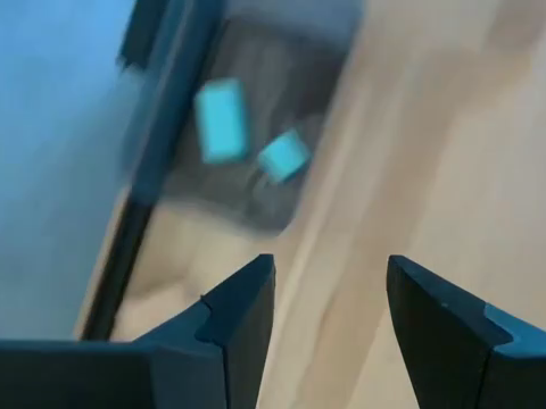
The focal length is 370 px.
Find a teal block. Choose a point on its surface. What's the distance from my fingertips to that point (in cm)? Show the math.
Where the fingertips would meet: pixel (333, 272), depth ≈ 11.0 cm
Teal block: pixel (284, 157), depth ≈ 32.1 cm
Ahead = object depth - fingertip depth = 32.1 - 11.0 = 21.1 cm
Right of the fingertips ≈ -2.2 cm
Down from the fingertips ≈ -6.3 cm
Total distance = √(ahead² + right² + down²) = √(21.1² + (-2.2)² + (-6.3)²) = 22.1 cm
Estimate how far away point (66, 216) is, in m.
1.221
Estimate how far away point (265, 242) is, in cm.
35.5
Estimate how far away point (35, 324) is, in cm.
123.7
